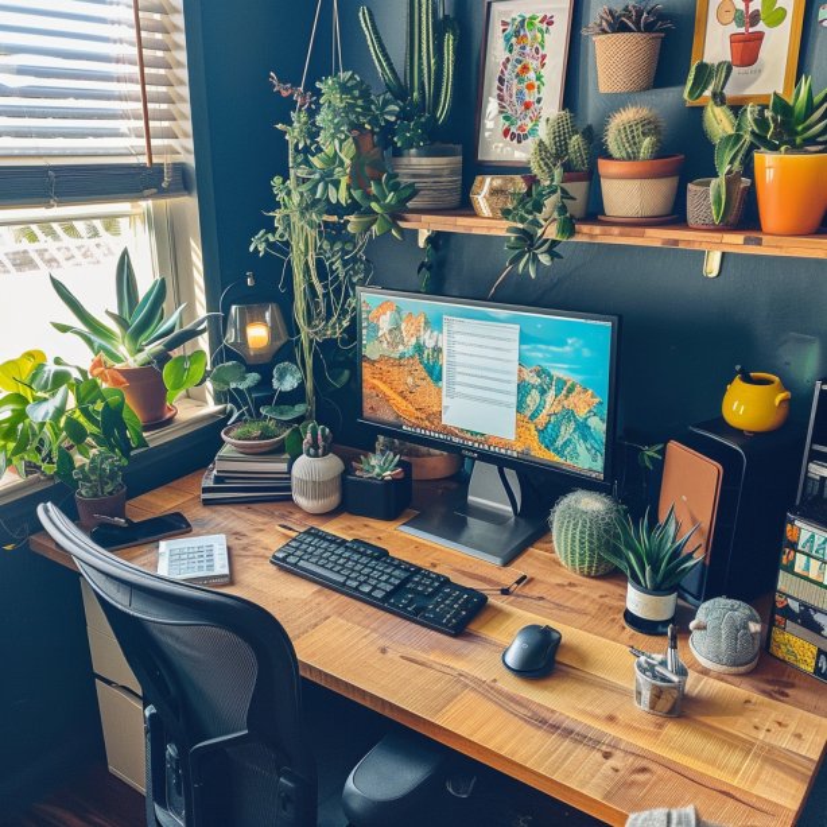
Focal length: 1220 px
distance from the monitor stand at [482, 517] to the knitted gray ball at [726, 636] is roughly 0.64 metres
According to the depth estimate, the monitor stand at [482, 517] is 2.52 metres from the camera.
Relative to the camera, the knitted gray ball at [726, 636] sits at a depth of 2.03 metres.
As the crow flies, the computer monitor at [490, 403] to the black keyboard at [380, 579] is 0.43 metres.
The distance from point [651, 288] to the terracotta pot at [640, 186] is 0.29 metres.
